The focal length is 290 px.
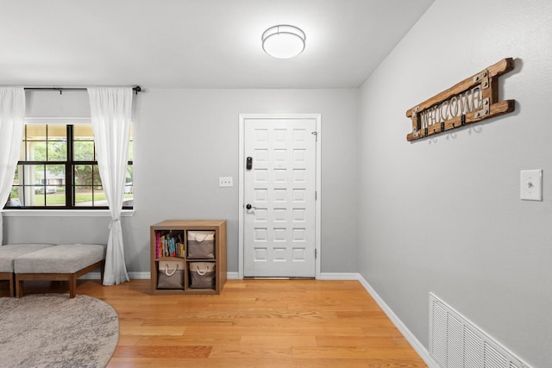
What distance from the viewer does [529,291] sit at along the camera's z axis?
1.21 meters

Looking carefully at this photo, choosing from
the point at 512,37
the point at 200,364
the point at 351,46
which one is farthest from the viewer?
the point at 351,46

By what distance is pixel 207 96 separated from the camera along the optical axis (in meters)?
3.79

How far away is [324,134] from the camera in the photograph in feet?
12.5

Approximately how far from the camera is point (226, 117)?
3.80 metres

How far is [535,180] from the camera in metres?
1.17

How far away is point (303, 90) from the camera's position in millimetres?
3783

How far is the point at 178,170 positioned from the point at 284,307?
2157 millimetres

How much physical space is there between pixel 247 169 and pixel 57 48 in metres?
2.24

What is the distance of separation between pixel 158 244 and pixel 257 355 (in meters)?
1.79

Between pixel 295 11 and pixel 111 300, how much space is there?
3.29 metres

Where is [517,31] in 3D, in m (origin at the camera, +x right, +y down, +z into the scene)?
(1.05, -0.67, 1.27)

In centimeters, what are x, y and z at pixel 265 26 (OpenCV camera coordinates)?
(-8, -123, 226)

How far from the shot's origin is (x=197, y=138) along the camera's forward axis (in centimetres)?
380

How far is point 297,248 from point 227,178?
4.26 ft

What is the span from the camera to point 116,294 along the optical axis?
3281 millimetres

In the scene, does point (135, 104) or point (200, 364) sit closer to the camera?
point (200, 364)

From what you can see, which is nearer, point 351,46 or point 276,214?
point 351,46

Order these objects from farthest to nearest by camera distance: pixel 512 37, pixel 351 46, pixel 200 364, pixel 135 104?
1. pixel 135 104
2. pixel 351 46
3. pixel 200 364
4. pixel 512 37

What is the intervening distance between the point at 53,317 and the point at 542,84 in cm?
385

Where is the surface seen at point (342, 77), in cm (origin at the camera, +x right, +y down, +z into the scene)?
(78, -124, 337)

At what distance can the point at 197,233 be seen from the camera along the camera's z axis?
3318 mm

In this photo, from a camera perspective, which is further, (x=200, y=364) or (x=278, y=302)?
(x=278, y=302)
